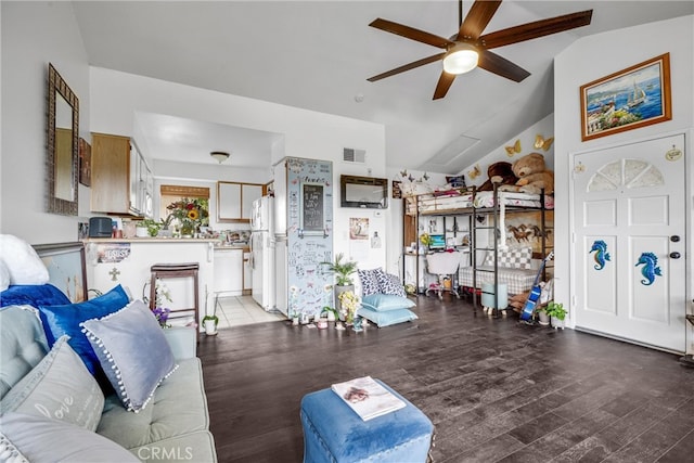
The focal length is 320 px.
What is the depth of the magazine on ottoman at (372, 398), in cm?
140.2
